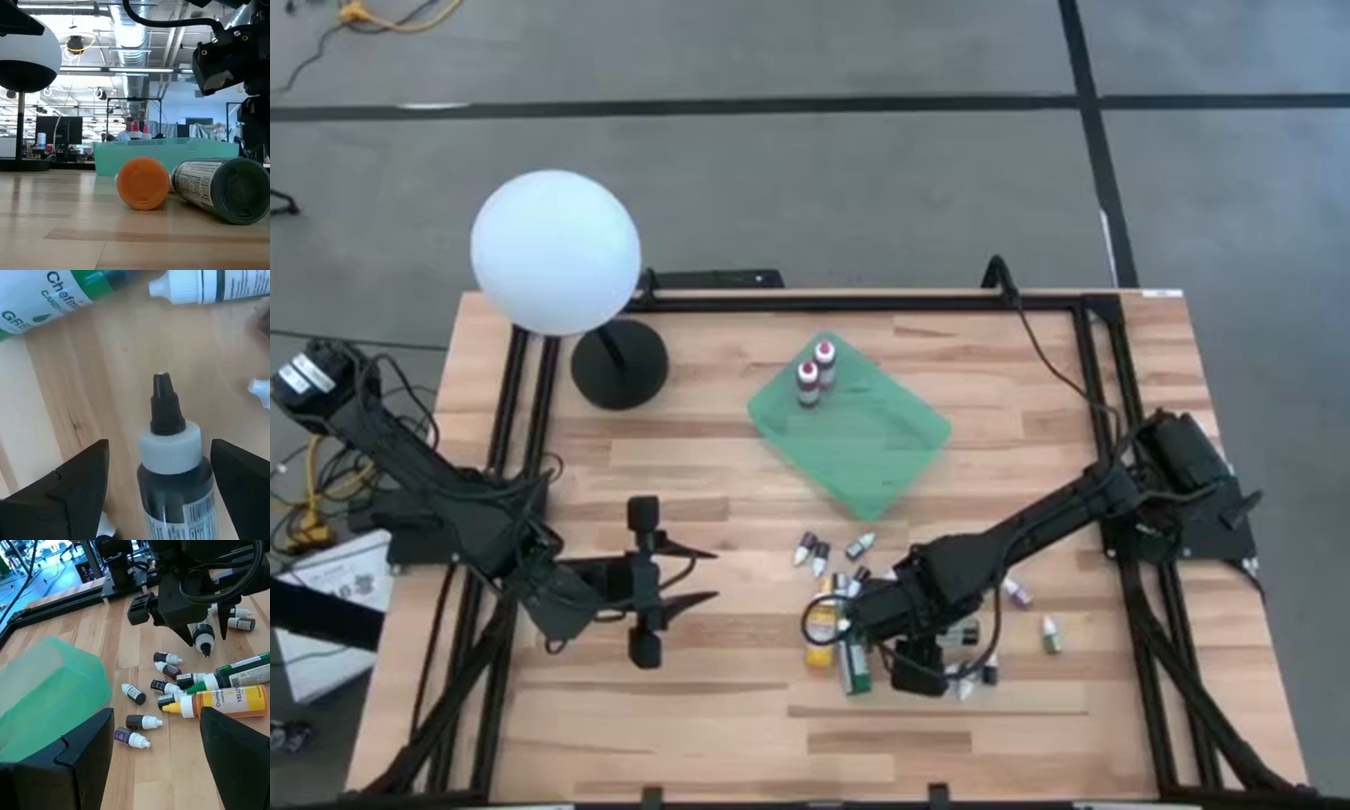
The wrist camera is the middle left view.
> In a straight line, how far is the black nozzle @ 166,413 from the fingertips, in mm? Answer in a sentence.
The separation between the fingertips and the black nozzle @ 166,413 measures 19 millimetres.
